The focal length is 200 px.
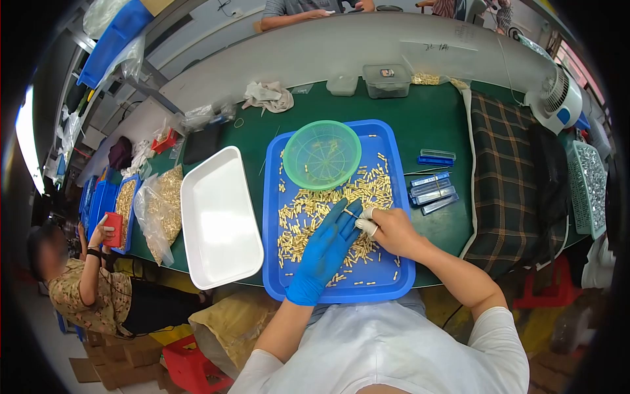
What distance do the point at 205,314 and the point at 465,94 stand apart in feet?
3.977

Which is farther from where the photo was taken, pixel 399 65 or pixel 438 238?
pixel 399 65

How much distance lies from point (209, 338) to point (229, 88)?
112.0cm

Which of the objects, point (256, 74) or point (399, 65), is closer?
point (399, 65)

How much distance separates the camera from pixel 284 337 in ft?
1.017

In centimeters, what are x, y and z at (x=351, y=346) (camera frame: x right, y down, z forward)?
(5.1, 19.4, 22.3)

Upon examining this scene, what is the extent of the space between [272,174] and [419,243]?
1.137 ft

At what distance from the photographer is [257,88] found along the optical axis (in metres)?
0.518

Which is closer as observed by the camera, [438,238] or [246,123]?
[438,238]

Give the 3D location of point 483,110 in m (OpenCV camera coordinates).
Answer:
(0.432, -0.240, 0.335)

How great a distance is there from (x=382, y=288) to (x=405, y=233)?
0.138 meters

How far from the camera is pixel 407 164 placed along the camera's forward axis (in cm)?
42.5

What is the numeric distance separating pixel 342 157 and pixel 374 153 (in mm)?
74

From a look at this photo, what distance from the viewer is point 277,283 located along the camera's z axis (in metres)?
0.403

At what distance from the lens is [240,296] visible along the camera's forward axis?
2.882 feet

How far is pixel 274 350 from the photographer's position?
0.305m

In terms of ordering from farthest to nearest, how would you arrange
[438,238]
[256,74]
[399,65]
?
[256,74] → [399,65] → [438,238]

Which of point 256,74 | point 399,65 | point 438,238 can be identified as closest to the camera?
point 438,238

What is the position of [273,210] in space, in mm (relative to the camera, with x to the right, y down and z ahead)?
(-91, 14, 442)

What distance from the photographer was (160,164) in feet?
2.300

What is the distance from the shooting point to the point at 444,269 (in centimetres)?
28.6

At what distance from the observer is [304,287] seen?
12.59 inches

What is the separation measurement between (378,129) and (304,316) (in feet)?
1.416
